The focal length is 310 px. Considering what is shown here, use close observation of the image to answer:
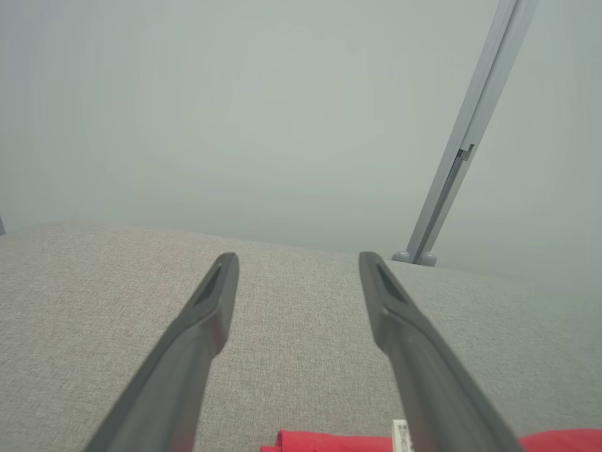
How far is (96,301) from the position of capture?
26.1 centimetres

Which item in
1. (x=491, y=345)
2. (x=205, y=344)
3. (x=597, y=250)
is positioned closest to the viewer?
(x=205, y=344)

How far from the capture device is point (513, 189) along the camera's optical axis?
0.675 meters

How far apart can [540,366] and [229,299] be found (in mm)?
319

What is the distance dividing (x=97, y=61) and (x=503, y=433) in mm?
734

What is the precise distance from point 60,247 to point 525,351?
495 millimetres

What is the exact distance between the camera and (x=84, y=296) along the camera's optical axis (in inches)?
10.38

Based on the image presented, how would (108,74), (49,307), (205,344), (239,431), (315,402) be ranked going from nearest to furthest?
(205,344) < (239,431) < (315,402) < (49,307) < (108,74)

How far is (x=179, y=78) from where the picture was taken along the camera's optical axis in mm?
575

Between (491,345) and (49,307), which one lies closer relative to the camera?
(49,307)

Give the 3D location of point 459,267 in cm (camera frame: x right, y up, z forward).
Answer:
(40.2, -10.6, 76.3)

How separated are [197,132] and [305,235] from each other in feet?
1.034

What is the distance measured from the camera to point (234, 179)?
656 millimetres

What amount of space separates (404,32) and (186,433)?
65.7cm

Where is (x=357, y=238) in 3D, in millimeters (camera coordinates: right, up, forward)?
(132, -31, 720)

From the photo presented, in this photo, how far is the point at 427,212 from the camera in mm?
698

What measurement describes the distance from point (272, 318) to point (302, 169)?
1.408ft

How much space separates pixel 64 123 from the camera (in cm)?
60.2

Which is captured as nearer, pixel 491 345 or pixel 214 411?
pixel 214 411

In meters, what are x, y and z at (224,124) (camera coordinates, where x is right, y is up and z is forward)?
(-0.150, 0.199, 0.611)

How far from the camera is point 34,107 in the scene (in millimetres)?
587

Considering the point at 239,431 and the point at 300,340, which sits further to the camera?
the point at 300,340

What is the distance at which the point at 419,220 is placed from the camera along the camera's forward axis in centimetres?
70.4
